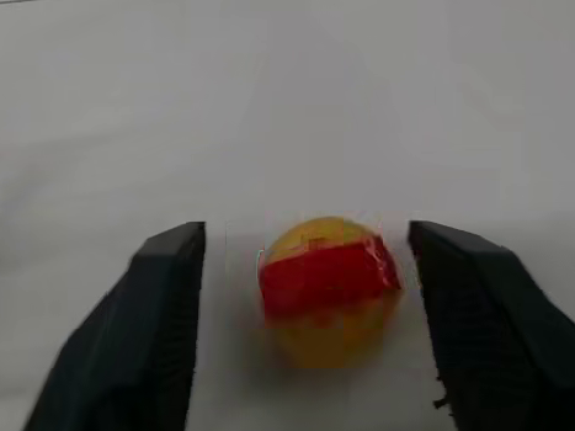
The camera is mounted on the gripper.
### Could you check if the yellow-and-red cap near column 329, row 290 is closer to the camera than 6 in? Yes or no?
yes

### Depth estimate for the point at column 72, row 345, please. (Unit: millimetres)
approx. 64 mm

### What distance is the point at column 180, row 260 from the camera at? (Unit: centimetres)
approx. 7.5 cm

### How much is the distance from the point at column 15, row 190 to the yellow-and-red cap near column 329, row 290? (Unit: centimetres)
approx. 9.0 cm

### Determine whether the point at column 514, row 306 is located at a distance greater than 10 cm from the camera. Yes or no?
no

